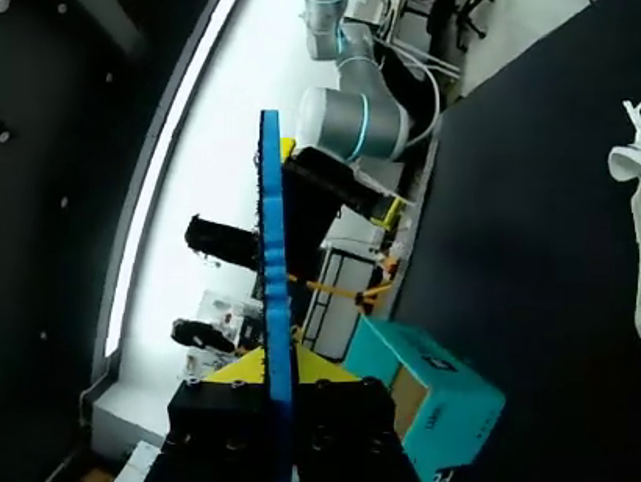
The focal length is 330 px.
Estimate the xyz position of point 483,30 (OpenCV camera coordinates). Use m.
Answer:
(1.537, -1.838, 2.264)

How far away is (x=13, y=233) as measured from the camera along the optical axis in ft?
6.04

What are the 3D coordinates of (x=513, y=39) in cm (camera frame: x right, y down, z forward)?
(147.0, -141.9, 178.2)

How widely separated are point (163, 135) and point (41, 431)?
3.31 m

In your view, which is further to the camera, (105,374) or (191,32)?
(105,374)

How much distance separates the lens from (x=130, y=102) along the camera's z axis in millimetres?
2668

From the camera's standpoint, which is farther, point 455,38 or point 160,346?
point 160,346

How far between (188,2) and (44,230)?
2.81m

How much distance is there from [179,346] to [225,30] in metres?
3.58

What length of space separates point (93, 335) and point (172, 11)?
3589mm

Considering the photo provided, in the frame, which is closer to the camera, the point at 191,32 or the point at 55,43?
the point at 55,43

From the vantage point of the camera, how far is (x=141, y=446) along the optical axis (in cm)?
243.3

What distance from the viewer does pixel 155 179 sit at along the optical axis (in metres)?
2.87

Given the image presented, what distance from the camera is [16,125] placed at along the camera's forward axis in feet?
5.02

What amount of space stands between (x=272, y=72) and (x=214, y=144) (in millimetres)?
986

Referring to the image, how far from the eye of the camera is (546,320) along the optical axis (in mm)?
393

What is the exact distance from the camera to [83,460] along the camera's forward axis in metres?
2.38

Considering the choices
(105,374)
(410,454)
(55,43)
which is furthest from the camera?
(105,374)

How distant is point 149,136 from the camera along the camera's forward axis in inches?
106.67

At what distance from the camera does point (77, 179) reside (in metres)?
2.61

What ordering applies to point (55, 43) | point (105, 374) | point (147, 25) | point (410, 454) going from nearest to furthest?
point (410, 454), point (55, 43), point (147, 25), point (105, 374)

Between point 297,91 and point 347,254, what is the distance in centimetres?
173.5

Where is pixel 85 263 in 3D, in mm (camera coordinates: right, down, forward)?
(-2340, 265, 2700)
